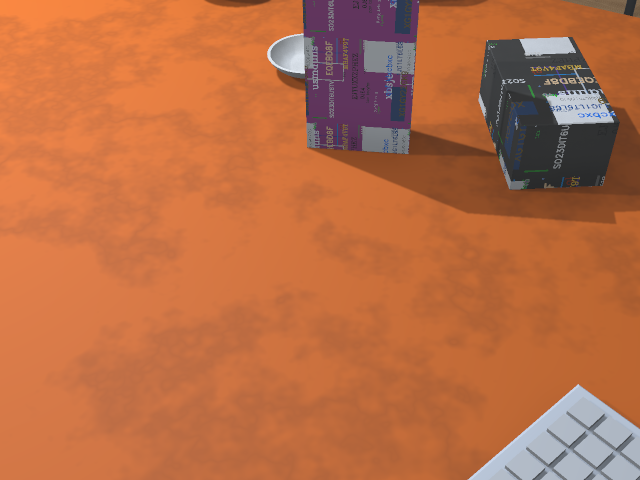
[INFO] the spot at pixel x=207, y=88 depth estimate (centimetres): 80.9
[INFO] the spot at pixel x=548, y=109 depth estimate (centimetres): 65.9
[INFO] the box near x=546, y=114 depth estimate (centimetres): 65.4
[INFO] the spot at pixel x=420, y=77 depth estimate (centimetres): 81.8
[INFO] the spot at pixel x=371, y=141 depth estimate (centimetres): 72.1
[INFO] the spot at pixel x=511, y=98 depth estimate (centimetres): 67.1
